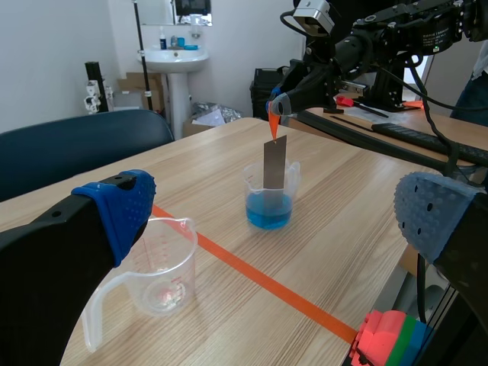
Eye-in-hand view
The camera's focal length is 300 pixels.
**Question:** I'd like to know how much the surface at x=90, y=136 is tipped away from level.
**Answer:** 54 degrees

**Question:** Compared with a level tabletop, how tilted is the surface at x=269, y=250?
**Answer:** 0 degrees

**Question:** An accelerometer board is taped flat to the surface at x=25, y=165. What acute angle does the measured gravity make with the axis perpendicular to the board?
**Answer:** 60 degrees

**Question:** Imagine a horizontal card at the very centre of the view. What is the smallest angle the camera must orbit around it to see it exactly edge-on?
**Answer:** 30 degrees

